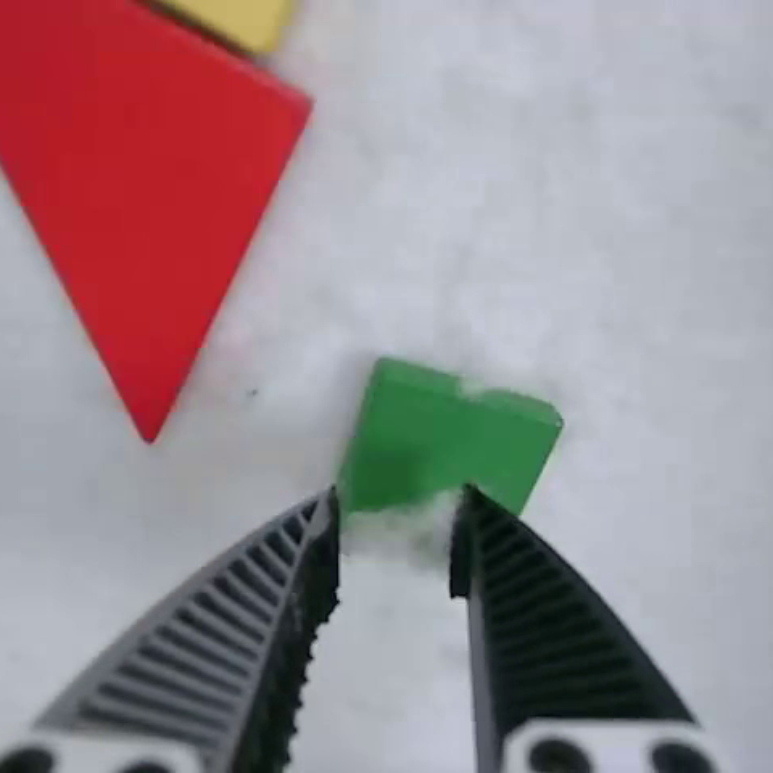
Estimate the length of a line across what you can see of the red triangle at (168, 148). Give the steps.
Physical size: about 4.6 cm
Edges: (31, 221), (288, 85)
Size in pixels = sqrt((288 - 31)^2 + (221 - 85)^2) = 291 px
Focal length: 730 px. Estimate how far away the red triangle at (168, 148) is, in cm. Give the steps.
Distance from the camera = focal length * physical size / size in pixels = 730 * 4.6 / 291 = 11.5 cm
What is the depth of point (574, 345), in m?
0.13
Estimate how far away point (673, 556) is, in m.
0.15
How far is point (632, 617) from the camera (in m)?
0.16
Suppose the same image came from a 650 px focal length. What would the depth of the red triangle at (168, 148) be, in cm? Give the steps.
Distance from the camera = focal length * physical size / size in pixels = 650 * 4.6 / 291 = 10.3 cm
